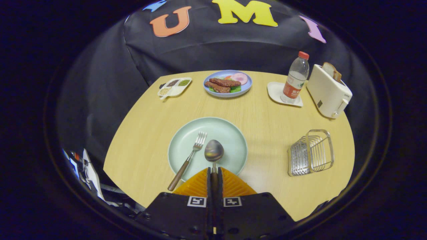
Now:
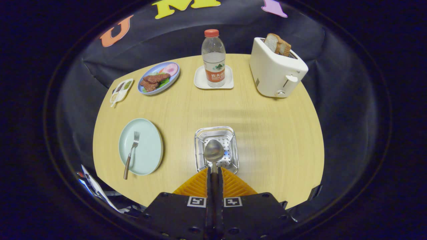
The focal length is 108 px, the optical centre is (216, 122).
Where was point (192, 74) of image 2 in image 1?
[264, 87]
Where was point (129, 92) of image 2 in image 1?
[187, 90]
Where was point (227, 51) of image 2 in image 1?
[282, 73]
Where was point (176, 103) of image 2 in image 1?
[255, 111]
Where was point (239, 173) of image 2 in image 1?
[307, 182]
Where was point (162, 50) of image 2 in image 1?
[223, 58]
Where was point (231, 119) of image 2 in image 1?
[304, 133]
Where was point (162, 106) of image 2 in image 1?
[238, 111]
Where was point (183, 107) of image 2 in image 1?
[263, 116]
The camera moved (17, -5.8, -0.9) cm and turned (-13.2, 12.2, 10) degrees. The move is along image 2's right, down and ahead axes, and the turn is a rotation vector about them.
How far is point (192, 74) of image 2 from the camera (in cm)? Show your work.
Same point in image 1: (264, 87)
Lens distortion: too large to triangulate
Depth ~ 37.7 cm
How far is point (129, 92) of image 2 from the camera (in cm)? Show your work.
Same point in image 1: (187, 90)
Lens distortion: too large to triangulate
Depth ~ 37.4 cm
